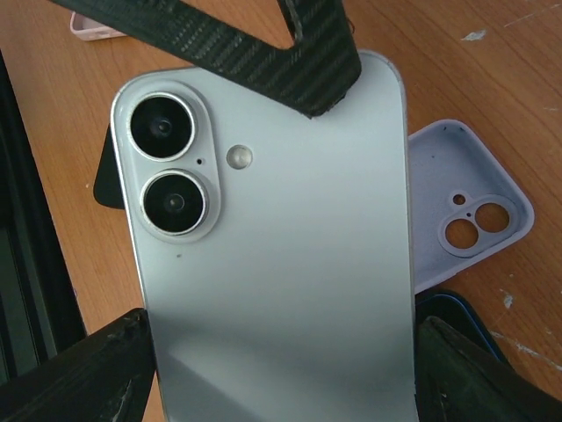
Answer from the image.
* **point (226, 281) vs point (515, 42) closest:** Point (226, 281).
* **point (526, 66) vs point (176, 137) closest:** Point (176, 137).
* **point (354, 66) vs point (425, 117) closest:** Point (354, 66).
* **range point (226, 281) to point (176, 137):** 36 millimeters.
* **d(point (354, 66), point (526, 66)):** 181 millimeters.
